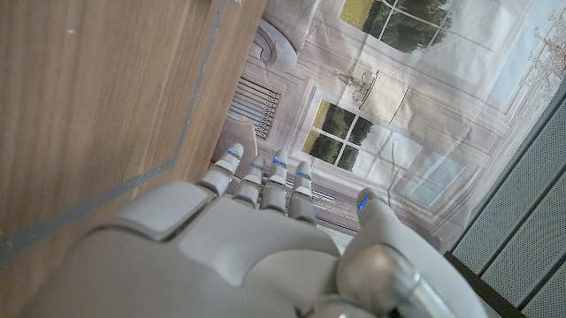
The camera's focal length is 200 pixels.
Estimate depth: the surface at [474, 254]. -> around 47.8 in
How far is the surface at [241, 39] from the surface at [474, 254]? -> around 65.6 in
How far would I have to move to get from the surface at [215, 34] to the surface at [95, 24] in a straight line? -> around 7.9 in
